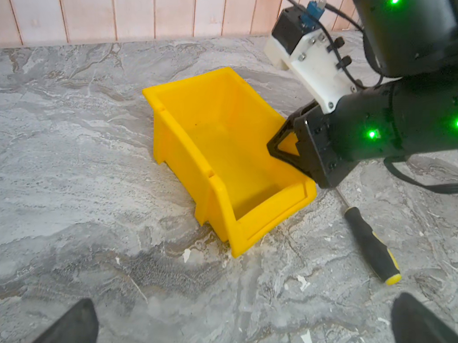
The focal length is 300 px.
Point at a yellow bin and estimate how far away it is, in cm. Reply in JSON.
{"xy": [215, 120], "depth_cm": 41.2}
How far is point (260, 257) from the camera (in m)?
0.305
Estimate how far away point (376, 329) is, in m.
0.283
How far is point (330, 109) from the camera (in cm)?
26.0
